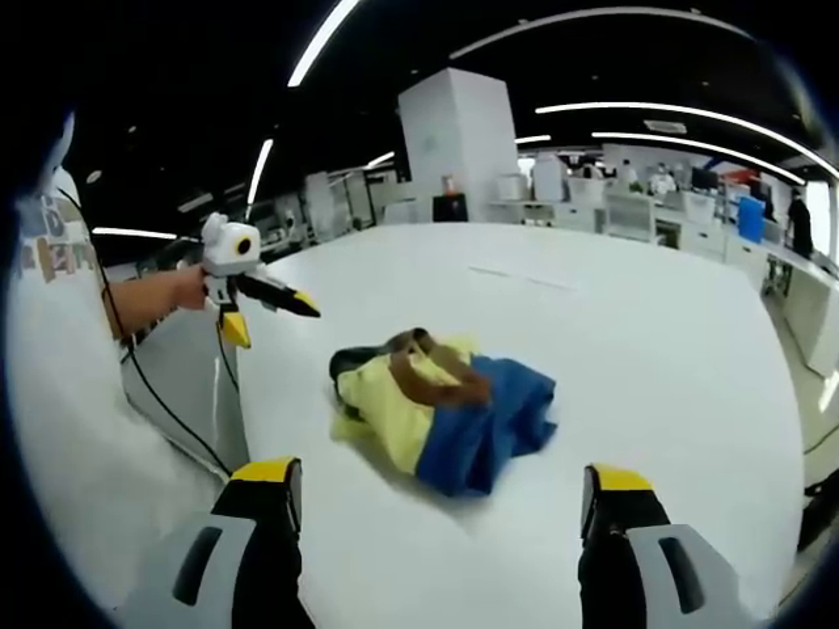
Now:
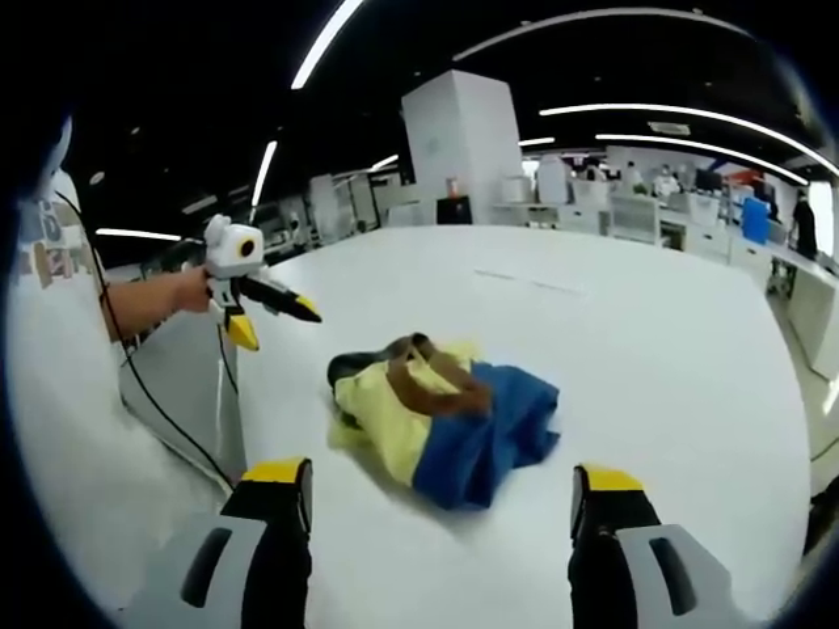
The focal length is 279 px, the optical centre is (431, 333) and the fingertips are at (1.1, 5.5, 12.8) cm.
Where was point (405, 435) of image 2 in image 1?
[408, 426]
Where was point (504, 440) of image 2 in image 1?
[503, 430]
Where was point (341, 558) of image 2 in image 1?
[345, 548]
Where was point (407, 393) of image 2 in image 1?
[409, 385]
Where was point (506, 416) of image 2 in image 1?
[505, 406]
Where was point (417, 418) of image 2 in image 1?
[420, 409]
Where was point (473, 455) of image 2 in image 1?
[474, 444]
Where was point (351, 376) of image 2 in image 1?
[354, 370]
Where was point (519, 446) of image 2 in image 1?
[518, 435]
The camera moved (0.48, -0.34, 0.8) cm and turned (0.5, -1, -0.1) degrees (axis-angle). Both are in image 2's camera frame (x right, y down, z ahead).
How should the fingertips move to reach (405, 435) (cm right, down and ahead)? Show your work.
Match in image 1: (408, 426)
Lens distortion: small
Corrected for the turn = (408, 426) rotated by (-0.5, 1, 0.1) degrees = (413, 429)
Parallax in x = 413 - 405 = 8 px, too small to triangulate
Depth by eye ~ 19.8 cm
Right of the camera ~ -1.9 cm
Down from the camera ~ 7.6 cm
From the fingertips = (right, down, depth) - fingertips = (-1.9, 7.6, 19.8) - (1.1, 5.5, 12.8) = (-3.0, 2.1, 7.0) cm
Between the fingers? no
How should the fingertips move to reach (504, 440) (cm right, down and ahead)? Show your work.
Match in image 1: (503, 430)
Lens distortion: small
Corrected for the turn = (503, 430) rotated by (-0.5, 1, 0.1) degrees = (508, 433)
Parallax in y = 433 - 440 = -7 px, too small to triangulate
Depth by eye ~ 19.8 cm
Right of the camera ~ 5.5 cm
Down from the camera ~ 8.2 cm
From the fingertips = (right, down, depth) - fingertips = (5.5, 8.2, 19.8) - (1.1, 5.5, 12.8) = (4.4, 2.7, 7.0) cm
Between the fingers? no
